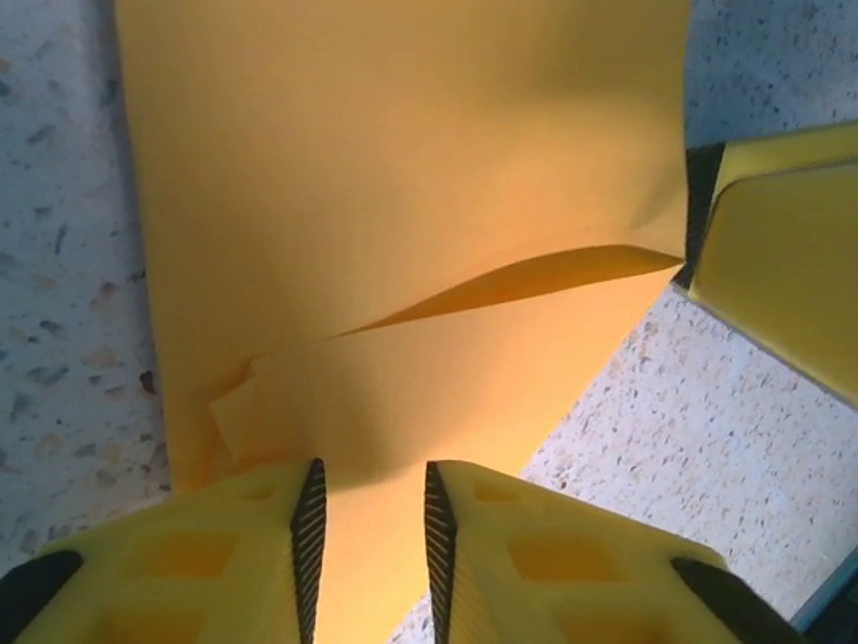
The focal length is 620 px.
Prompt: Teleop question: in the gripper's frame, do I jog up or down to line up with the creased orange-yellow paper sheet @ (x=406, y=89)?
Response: up

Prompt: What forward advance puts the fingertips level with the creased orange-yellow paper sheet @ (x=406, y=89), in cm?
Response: 2.3

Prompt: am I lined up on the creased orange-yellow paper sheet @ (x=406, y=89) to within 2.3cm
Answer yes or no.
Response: No

